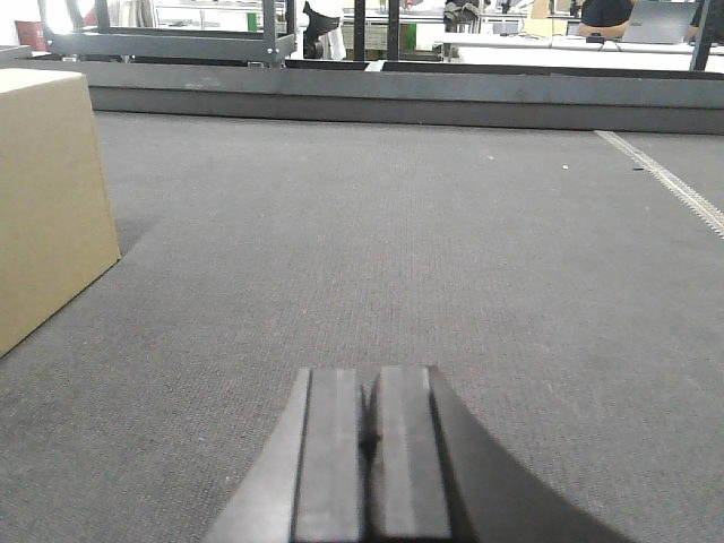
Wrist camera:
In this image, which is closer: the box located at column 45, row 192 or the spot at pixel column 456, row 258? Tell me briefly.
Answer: Should be the box located at column 45, row 192.
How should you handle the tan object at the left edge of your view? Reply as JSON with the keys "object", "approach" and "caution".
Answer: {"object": "tan cardboard-like box", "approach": "move left until more of it is in view, then grip opposite sides if they fit between the fingers", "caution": "use gentle, even pressure so the sides don't get crushed"}
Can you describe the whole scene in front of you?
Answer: Your gripper's fingers are over a mostly empty, dark grey surface that looks like a conveyor belt, with a pale seam running along the right and part of a tan box on the left. A grey metal rail borders the far side. Beyond it is a bright work area with white tables, a laptop and part of a person in dark clothing.
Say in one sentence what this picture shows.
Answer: A gripper's fingers point out over a wide, dark grey surface with a tan box at the left and a cluttered work area behind.
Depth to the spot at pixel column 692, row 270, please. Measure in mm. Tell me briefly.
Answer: 466 millimeters or so.
